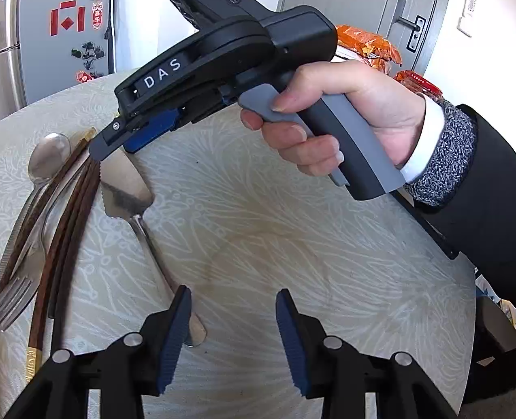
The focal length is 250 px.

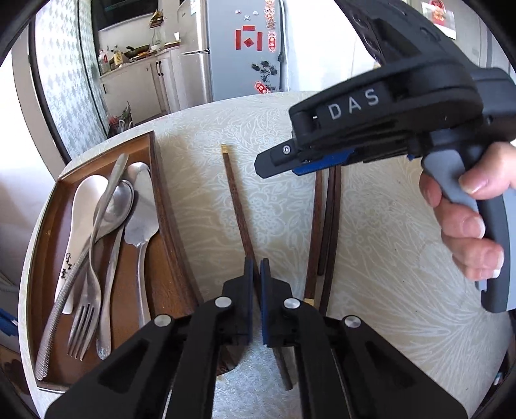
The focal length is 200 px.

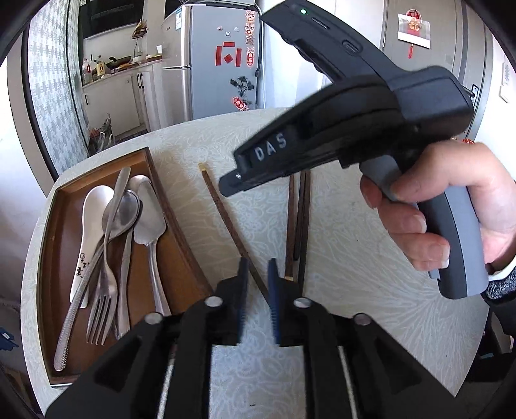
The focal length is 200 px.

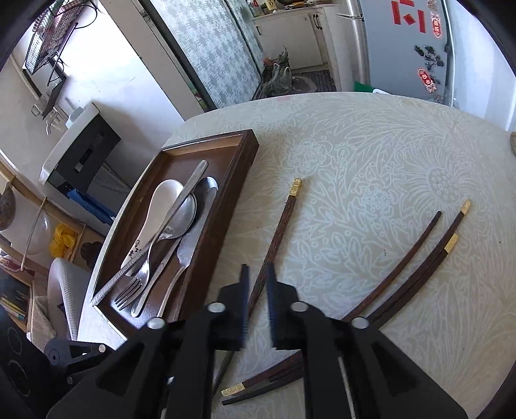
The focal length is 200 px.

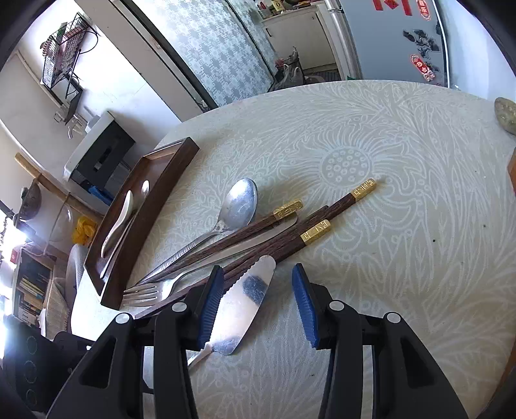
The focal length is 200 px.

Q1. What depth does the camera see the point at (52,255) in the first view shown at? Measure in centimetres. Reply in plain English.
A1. I'd estimate 11.0 cm.

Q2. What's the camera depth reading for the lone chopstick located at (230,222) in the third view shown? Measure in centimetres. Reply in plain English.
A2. Approximately 20.4 cm.

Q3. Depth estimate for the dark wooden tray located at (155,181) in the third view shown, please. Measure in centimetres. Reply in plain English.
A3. The dark wooden tray located at (155,181) in the third view shown sits about 20.2 cm away.

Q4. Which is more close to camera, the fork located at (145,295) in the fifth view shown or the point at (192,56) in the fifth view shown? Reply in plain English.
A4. The fork located at (145,295) in the fifth view shown is closest.

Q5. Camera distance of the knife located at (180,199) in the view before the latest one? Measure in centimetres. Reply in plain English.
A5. 20.4 cm from the camera.

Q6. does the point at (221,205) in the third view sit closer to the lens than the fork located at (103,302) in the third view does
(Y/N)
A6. N.

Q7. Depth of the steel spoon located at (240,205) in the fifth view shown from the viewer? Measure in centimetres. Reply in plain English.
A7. The steel spoon located at (240,205) in the fifth view shown sits about 16.4 cm away.

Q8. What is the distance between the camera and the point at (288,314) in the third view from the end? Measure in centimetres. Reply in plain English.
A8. It's roughly 7.4 cm from the lens.

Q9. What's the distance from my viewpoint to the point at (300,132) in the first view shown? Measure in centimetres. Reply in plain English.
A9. Around 13.6 cm.

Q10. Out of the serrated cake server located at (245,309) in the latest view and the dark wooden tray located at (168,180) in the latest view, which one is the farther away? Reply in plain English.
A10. I'd go with the dark wooden tray.

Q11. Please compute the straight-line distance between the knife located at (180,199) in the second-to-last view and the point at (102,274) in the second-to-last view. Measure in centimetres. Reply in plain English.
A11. Just about 17.0 cm.

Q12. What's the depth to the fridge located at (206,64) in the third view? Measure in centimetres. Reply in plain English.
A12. That's 67.1 cm.

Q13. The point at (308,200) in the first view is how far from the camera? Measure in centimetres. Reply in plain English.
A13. About 20.8 cm from the camera.

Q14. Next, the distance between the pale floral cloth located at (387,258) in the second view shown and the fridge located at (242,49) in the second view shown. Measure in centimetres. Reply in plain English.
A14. Just about 92.0 cm.

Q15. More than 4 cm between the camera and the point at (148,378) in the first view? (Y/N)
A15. Y.

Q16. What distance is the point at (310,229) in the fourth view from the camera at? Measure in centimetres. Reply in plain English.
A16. The camera is 17.1 cm from the point at (310,229) in the fourth view.

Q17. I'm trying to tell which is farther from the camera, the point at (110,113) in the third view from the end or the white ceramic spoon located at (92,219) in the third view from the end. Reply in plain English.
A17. The point at (110,113) in the third view from the end sits farther back.

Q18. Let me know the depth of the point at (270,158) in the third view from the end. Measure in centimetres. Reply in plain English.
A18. I'd estimate 7.9 cm.

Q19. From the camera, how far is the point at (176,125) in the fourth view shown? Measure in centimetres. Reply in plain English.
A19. Depth: 64.9 cm.

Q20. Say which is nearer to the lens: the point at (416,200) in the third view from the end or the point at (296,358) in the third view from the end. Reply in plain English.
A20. The point at (416,200) in the third view from the end sits closer.

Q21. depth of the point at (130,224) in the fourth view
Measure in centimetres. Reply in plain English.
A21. Roughly 25.5 cm from the viewpoint.

